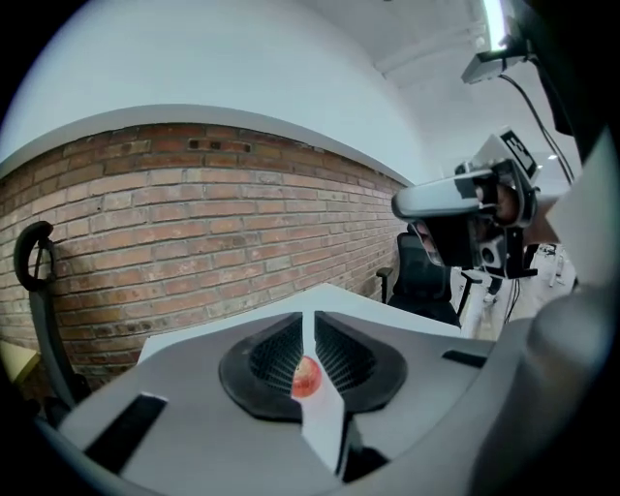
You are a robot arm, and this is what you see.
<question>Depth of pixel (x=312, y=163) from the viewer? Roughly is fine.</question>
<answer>approx. 66 centimetres</answer>
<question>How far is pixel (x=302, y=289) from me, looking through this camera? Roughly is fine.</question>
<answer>approx. 67 centimetres</answer>
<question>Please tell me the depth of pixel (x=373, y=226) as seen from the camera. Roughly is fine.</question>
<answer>approx. 103 centimetres</answer>
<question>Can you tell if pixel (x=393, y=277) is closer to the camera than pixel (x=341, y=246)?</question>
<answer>no</answer>
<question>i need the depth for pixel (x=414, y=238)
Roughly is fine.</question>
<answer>approx. 116 centimetres</answer>
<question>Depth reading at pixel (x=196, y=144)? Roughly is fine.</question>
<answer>approx. 36 centimetres</answer>
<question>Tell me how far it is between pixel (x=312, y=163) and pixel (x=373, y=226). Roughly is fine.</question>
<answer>approx. 65 centimetres</answer>
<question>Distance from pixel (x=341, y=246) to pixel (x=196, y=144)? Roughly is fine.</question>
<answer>approx. 81 centimetres</answer>
